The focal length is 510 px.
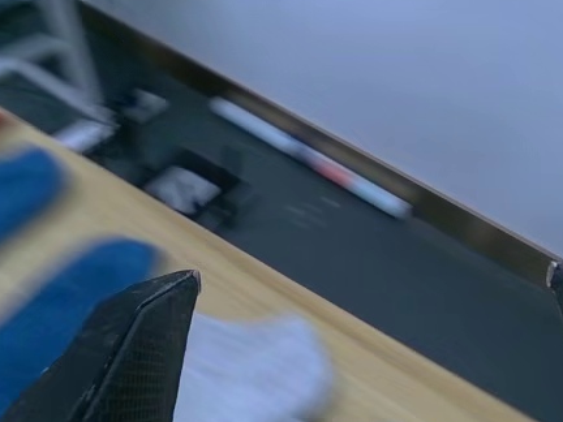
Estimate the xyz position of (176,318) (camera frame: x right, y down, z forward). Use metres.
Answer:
(-0.019, 0.020, 0.094)

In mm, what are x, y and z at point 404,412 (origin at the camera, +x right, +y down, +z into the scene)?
(66, 108, 264)

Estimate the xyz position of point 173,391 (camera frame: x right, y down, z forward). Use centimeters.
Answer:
(-1.9, 3.2, 9.2)

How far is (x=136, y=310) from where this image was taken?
80 mm

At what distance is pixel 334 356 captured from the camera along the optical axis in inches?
11.48

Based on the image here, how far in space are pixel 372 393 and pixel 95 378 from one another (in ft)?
0.770

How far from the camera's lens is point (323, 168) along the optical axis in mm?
1262

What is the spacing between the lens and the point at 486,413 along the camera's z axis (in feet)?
0.843

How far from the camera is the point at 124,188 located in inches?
15.30

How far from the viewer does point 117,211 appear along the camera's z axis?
0.370m

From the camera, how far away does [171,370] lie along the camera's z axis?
0.299 ft

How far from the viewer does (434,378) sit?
0.910 ft

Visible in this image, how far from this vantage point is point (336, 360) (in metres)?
0.290
